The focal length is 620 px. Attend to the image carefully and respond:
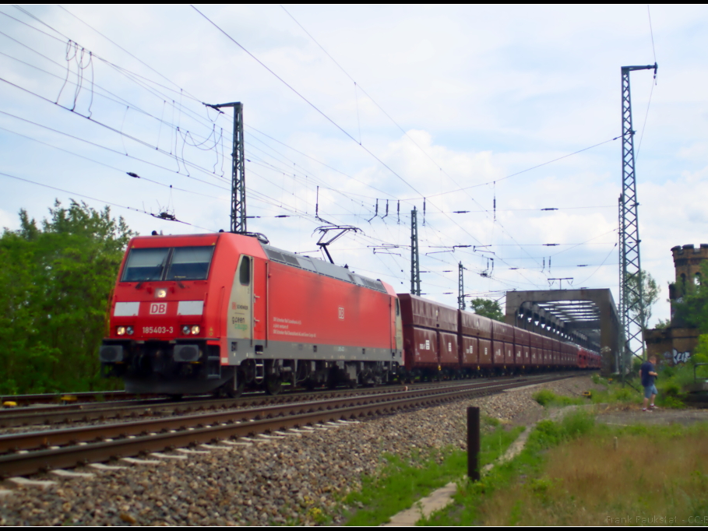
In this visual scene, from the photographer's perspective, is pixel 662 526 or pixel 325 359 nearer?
pixel 662 526

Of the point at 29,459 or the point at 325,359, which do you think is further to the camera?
the point at 325,359

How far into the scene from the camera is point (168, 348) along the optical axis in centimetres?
1274

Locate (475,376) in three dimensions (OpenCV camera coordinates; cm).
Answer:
(767, 702, 3904)

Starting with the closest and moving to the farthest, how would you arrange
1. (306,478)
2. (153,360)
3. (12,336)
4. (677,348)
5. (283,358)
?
(306,478), (153,360), (283,358), (12,336), (677,348)

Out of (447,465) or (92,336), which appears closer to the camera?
(447,465)

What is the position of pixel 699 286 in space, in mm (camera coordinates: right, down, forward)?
(25783, 1548, 46207)

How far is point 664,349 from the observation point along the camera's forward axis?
4558 cm

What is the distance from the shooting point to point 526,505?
21.7 feet

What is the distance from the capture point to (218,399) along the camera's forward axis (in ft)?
48.0

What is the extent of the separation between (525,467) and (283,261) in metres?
8.84

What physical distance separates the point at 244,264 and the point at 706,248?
49.4 meters

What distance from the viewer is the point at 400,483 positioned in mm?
8188

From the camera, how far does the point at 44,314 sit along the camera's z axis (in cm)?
2119

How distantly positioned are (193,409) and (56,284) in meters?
12.0

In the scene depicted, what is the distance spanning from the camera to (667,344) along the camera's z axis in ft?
147

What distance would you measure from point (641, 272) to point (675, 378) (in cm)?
475

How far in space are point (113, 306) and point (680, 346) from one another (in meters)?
40.3

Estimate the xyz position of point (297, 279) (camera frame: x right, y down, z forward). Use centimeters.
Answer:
(-153, 39, 1661)

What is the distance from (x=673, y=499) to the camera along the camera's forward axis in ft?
22.9

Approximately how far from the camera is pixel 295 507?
22.0ft

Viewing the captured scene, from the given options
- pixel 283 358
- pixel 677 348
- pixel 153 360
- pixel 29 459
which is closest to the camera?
pixel 29 459

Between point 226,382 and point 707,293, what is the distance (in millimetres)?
35557
